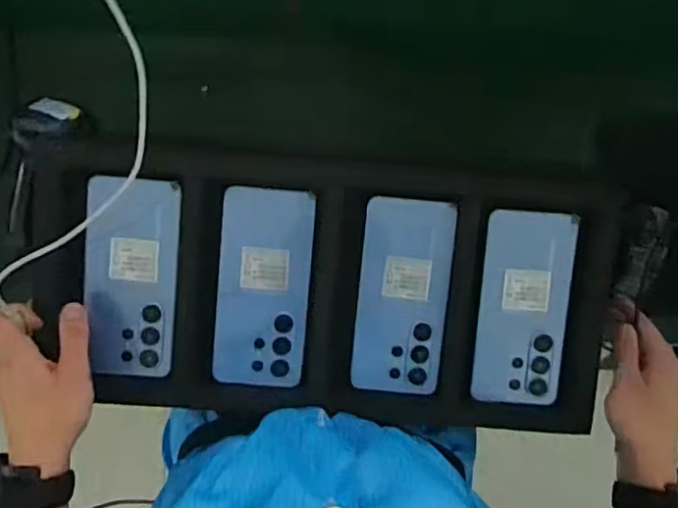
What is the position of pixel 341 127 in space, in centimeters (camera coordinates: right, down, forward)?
(0.2, -10.6, 51.5)

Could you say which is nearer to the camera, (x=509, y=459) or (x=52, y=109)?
(x=52, y=109)

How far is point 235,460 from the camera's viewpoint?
43.6cm

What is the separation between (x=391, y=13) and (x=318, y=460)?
348mm

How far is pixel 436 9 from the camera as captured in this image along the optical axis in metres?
0.491

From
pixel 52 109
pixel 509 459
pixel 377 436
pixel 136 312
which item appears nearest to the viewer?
pixel 377 436

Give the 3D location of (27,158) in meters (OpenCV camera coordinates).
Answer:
(-0.344, -0.106, 0.674)

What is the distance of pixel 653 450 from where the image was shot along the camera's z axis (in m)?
0.484

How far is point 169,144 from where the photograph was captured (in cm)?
50.1

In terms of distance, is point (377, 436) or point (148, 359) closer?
point (377, 436)

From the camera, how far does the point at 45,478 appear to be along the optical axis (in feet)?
1.423

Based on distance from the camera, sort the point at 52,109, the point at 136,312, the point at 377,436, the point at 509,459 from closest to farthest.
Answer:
the point at 377,436, the point at 136,312, the point at 52,109, the point at 509,459

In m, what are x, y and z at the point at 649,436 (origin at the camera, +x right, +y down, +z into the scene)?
(0.248, 0.146, 0.490)

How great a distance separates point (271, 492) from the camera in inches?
15.25

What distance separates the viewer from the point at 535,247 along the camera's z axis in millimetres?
526

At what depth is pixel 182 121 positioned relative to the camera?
499 millimetres

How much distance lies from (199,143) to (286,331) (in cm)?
17.4

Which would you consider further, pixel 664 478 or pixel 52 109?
pixel 52 109

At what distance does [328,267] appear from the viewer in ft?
1.712

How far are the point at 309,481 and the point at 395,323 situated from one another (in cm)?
17.5

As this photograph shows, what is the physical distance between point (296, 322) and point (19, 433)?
228 mm

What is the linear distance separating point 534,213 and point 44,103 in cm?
54.3

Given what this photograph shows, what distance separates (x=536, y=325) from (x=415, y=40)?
26.0 cm
